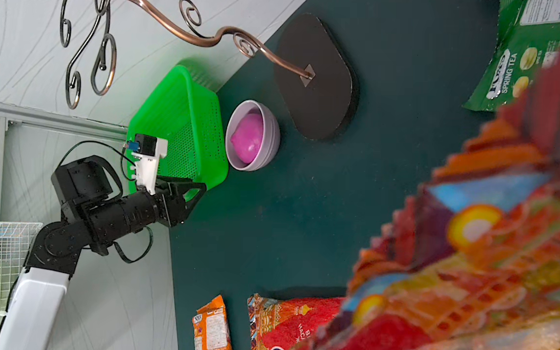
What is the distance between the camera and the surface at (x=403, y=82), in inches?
17.8 in
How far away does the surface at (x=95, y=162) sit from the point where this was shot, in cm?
50.4 cm
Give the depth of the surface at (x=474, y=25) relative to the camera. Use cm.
39.8 cm
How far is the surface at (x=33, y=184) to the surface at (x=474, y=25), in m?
0.905 m
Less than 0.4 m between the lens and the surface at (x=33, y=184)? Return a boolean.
false
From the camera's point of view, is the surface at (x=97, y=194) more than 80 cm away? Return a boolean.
false
